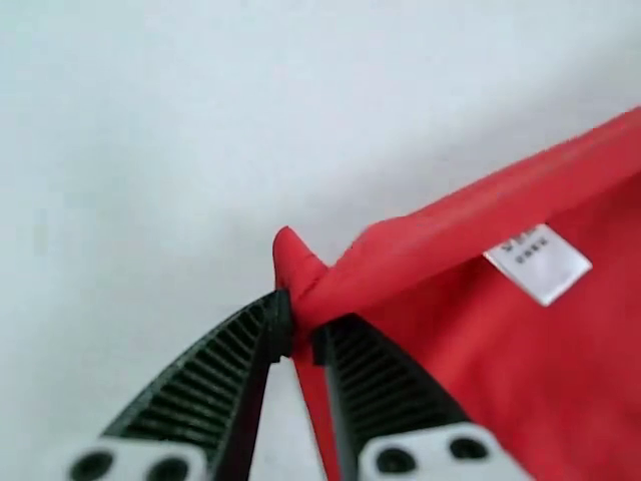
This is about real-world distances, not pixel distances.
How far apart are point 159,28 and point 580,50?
20.1cm

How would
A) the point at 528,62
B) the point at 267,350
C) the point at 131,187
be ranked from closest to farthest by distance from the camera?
the point at 267,350, the point at 528,62, the point at 131,187

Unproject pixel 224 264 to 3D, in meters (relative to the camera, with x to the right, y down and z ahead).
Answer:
(-0.042, 0.010, 0.200)

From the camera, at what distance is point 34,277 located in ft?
0.73

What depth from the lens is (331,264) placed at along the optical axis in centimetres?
19.0

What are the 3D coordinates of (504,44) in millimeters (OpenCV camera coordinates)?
(78, -83, 193)

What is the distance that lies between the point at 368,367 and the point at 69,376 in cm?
16.7

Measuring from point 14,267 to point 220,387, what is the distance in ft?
0.61

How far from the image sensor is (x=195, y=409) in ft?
0.29

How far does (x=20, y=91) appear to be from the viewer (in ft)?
0.83

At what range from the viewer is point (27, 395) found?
209mm

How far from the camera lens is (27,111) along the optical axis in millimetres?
247

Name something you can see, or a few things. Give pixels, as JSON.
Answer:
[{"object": "white label", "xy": [537, 263]}]

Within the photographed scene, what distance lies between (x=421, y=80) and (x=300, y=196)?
7.3cm

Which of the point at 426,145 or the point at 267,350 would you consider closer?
the point at 267,350

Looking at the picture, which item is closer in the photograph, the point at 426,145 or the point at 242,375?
the point at 242,375

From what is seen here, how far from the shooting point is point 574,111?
0.592 ft

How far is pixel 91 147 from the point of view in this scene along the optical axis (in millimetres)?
231
